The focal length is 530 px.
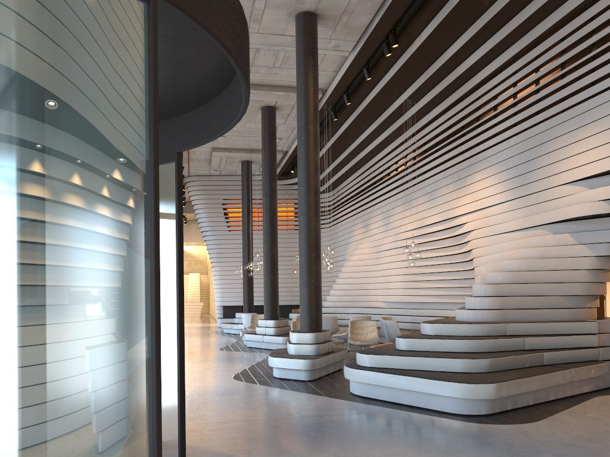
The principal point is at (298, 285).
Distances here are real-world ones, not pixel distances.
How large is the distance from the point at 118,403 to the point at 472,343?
5.66m

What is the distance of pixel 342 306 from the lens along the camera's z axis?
1612cm

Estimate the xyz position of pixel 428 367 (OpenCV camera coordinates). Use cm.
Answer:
(157, 100, 637)

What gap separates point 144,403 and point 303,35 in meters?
8.23

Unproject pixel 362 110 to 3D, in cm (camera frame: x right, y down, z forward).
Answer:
(155, -424, 1277)

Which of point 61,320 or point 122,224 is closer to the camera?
point 61,320

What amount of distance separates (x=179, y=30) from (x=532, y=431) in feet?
14.8

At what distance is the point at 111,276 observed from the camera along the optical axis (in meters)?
1.74

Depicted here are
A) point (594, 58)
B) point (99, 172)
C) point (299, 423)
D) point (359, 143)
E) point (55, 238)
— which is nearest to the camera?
point (55, 238)

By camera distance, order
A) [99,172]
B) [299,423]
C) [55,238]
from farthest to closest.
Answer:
[299,423], [99,172], [55,238]

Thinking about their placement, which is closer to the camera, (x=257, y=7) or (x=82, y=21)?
(x=82, y=21)

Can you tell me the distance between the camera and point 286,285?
69.8 feet

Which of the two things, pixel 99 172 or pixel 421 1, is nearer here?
pixel 99 172

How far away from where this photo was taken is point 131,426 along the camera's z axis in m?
1.79

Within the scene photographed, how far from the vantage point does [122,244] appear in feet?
5.81

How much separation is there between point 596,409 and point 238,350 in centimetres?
827

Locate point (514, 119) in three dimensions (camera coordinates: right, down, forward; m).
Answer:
(3.61, -2.77, 8.76)

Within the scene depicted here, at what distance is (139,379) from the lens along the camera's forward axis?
1.81 m

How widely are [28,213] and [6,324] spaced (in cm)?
33

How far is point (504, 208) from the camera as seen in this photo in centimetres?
913

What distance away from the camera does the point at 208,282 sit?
39109 mm

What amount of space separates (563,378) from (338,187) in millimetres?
14474

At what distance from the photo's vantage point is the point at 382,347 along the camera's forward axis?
7565 millimetres
